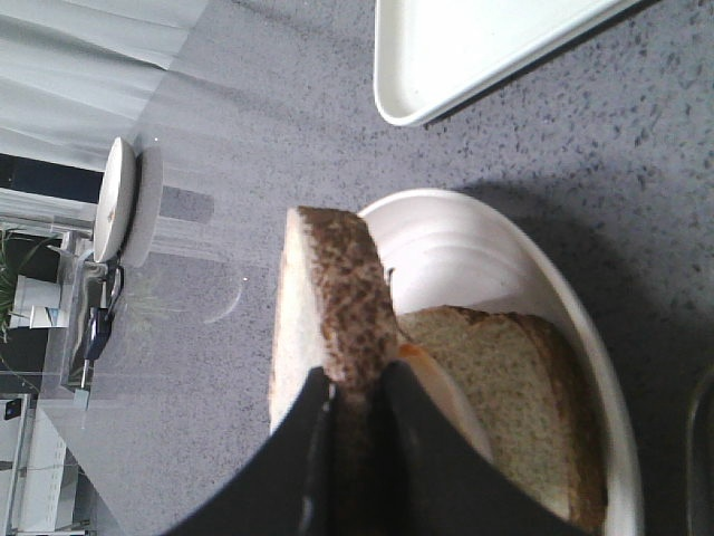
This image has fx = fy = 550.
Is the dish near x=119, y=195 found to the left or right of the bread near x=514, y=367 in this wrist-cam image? left
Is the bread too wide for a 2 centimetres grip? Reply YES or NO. YES
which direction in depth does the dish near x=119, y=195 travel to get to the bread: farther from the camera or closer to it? closer
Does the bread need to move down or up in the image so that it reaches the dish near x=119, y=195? up
